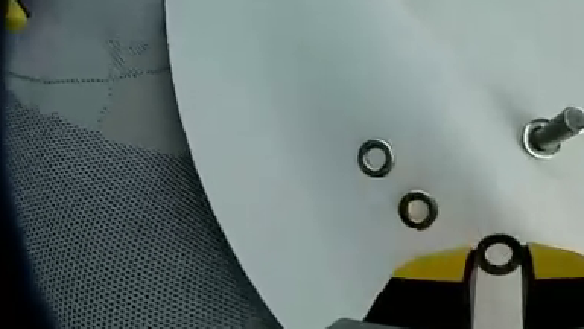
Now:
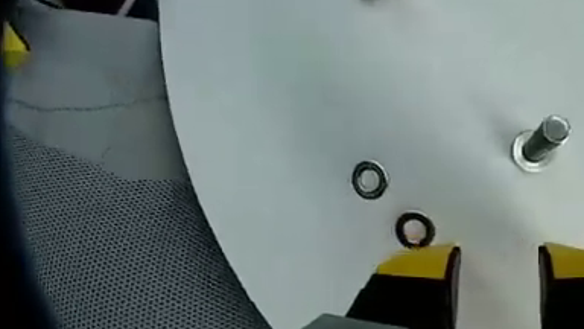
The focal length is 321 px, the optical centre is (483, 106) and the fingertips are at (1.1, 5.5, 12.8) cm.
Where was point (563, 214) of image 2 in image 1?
[570, 205]
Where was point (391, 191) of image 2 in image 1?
[397, 170]
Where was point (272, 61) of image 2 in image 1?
[282, 36]
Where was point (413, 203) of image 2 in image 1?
[419, 184]
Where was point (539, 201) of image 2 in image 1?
[548, 191]
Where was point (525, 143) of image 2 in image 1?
[535, 131]
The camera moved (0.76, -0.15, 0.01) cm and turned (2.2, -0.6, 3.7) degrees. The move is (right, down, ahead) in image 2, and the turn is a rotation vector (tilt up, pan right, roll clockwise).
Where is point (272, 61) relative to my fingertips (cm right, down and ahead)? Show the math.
Same point in image 1: (282, 36)
Lens distortion: too large to triangulate
Depth: about 17.1 cm
Right of the camera: about -13.4 cm
Down from the camera: about -2.8 cm
Offset = (right, down, depth) - fingertips = (-13.4, -2.8, 17.1) - (1.1, 5.5, 12.8) = (-14.5, -8.3, 4.3) cm
Between the fingers? no
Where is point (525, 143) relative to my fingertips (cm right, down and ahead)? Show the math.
Same point in image 1: (535, 131)
Lens distortion: small
With the camera's turn undone = (535, 131) rotated by (-2.2, 0.6, -3.7) degrees = (541, 140)
Parallax in x = 541 - 525 = 16 px
Pixels from centre = 541 - 483 = 58 px
Depth = (focal length * move right - pixels from centre * move ahead) / parallax = (321 * 0.76 - 58 * 0.01) / 16 = (243.96 - 0.58) / 16 = 243.38 / 16 = 15.2 cm
Right of the camera = (x - centre x) * depth / focal length = (525 - 483) * 15.2 / 321 = 2.0 cm
Down from the camera = (y - centre y) * depth / focal length = (143 - 106) * 15.2 / 321 = 1.8 cm
Offset = (right, down, depth) - fingertips = (2.0, 1.8, 15.2) - (1.1, 5.5, 12.8) = (0.9, -3.7, 2.4) cm
Between the fingers? no
